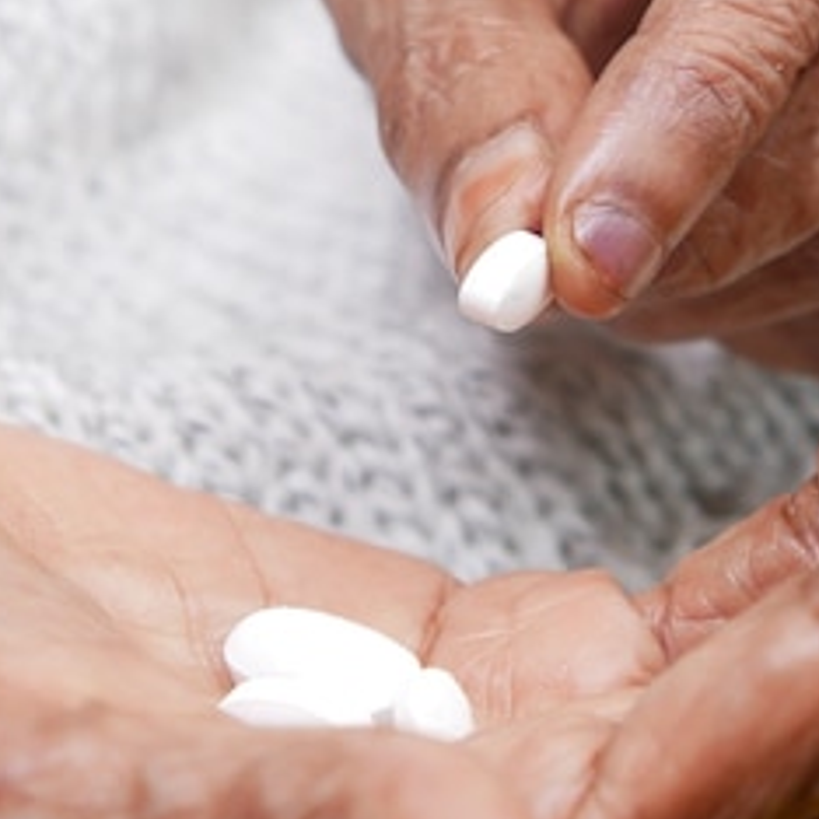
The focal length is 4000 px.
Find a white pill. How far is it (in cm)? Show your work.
Location: (320, 652)
Edge pixels: (229, 635), (418, 670)
Apparent span = √((418 − 229)² + (670 − 635)²) = 192 px
Actual span ≈ 1.7 cm
Distance = focal length × actual span / apparent span = 4000 × 1.7 / 192 = 35.4 cm
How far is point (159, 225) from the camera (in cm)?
46.0
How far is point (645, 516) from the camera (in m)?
0.416
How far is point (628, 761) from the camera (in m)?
0.314
